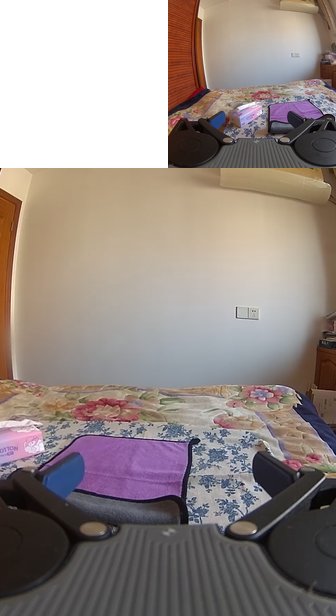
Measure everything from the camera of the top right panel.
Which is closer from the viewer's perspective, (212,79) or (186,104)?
(186,104)

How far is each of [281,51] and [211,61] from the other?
57.44 inches

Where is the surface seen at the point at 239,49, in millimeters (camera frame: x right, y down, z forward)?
(-250, -685, 1829)

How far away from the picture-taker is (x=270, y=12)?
63.08 inches

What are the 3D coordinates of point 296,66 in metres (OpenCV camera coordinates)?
(0.907, -0.366, 1.781)

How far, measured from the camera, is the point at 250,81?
76.42 inches

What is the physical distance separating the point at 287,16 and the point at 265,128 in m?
2.138

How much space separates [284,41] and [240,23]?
0.984 m

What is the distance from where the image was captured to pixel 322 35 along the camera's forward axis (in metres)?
1.551

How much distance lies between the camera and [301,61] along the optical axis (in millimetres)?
1749

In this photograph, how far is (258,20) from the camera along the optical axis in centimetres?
166.7

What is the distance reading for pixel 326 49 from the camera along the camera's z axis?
5.249 feet

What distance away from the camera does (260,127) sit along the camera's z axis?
394 millimetres

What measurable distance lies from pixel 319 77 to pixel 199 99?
223.1 cm

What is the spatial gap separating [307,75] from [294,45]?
0.674m

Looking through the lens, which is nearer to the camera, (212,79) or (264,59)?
(264,59)

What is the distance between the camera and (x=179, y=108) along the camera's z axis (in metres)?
0.555

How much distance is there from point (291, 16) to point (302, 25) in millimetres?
298

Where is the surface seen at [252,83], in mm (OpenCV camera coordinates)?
(6, -9, 1945)

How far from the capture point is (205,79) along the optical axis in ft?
6.455
